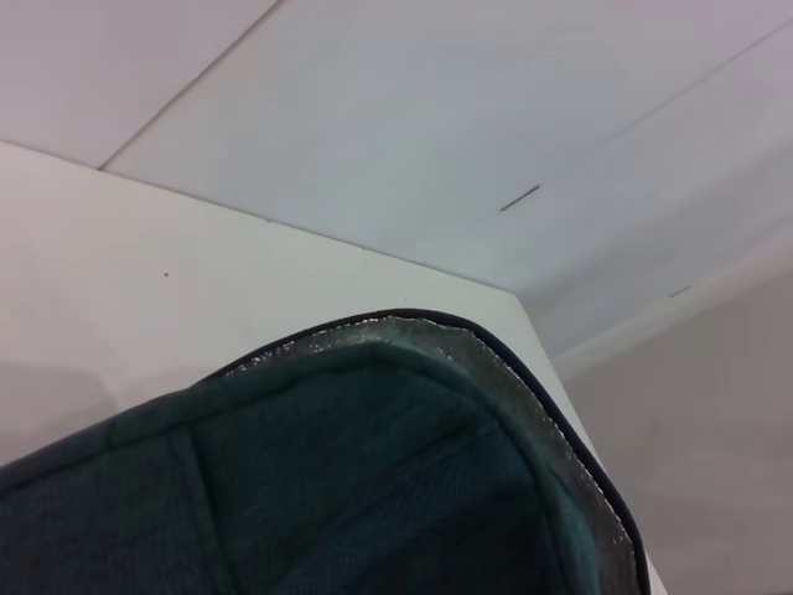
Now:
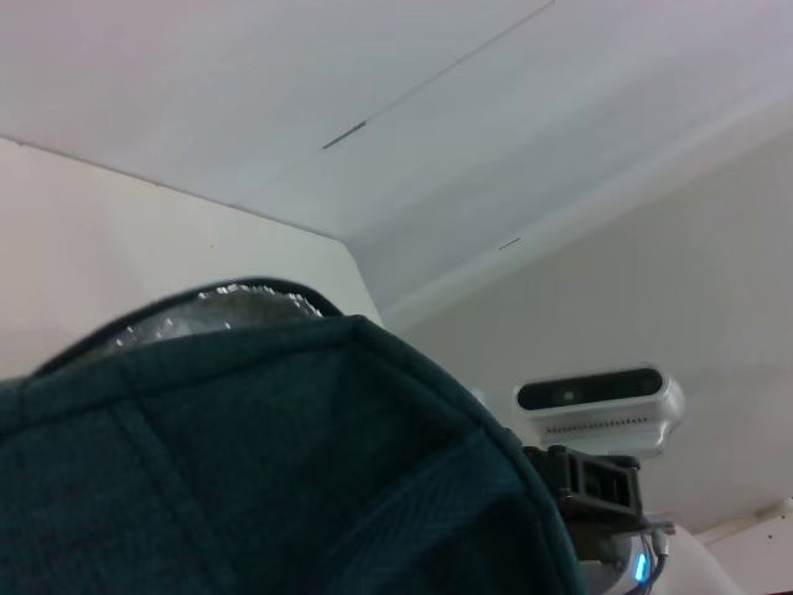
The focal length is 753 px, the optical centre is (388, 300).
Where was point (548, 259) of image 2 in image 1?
[722, 307]
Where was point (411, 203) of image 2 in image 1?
[581, 256]
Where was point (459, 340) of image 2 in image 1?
[629, 389]
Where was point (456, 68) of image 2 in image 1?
[625, 134]
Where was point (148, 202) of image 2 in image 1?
[358, 264]
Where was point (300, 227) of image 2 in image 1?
[477, 281]
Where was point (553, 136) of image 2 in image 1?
[722, 187]
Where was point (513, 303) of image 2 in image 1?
[686, 351]
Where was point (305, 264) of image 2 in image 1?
[483, 314]
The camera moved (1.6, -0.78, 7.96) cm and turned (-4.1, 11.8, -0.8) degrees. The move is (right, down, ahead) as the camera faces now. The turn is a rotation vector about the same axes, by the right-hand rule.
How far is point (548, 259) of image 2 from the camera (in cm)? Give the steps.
Match in image 1: (722, 307)
Lens distortion: small
Without the rotation = (722, 307) rotated by (4.1, -11.8, 0.8) degrees = (550, 258)
Parallax in x = 550 − 548 = 2 px, too small to triangulate
Depth ≈ 142.3 cm
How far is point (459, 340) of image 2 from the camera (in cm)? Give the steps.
Match in image 1: (629, 389)
Lens distortion: small
Without the rotation = (629, 389) rotated by (4.1, -11.8, 0.8) degrees = (465, 334)
Parallax in x = 465 − 459 = 6 px, too small to triangulate
Depth ≈ 147.1 cm
